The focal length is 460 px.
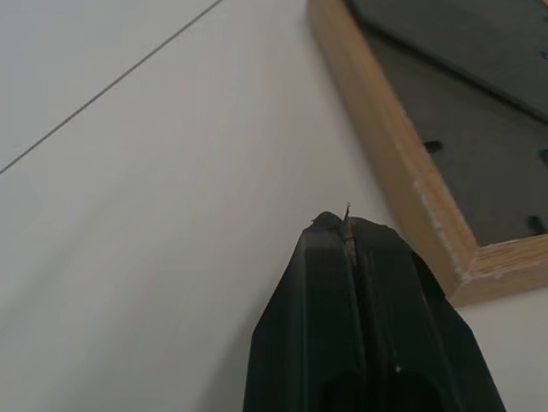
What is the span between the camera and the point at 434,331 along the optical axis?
0.06 meters

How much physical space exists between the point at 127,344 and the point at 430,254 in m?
0.09

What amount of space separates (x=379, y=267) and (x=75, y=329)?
0.307 feet

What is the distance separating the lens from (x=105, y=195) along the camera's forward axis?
0.15 meters

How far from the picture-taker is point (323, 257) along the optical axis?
0.07m

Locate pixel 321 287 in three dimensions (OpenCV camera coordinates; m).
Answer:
(0.007, 0.012, 0.069)

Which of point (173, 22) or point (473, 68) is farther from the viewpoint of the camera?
point (173, 22)

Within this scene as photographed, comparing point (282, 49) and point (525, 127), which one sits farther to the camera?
point (282, 49)

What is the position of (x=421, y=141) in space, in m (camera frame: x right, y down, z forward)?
(0.048, -0.021, 0.146)

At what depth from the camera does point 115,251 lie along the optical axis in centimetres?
14.1

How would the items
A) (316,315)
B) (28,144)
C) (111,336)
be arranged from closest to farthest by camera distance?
1. (316,315)
2. (111,336)
3. (28,144)

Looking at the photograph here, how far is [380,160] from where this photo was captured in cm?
15.6

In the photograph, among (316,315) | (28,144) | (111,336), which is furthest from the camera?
(28,144)

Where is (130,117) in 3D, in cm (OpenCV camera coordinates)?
(-5.4, -3.4, 17.6)

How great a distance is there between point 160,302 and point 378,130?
0.294 feet

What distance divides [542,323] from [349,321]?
103 millimetres

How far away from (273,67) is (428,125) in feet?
0.25

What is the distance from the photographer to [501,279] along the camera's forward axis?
0.12 m

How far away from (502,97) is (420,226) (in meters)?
0.07

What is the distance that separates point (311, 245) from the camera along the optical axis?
7.9cm

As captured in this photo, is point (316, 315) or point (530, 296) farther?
point (530, 296)

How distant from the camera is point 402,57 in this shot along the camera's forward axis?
0.17 meters

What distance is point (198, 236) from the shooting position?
0.14 m
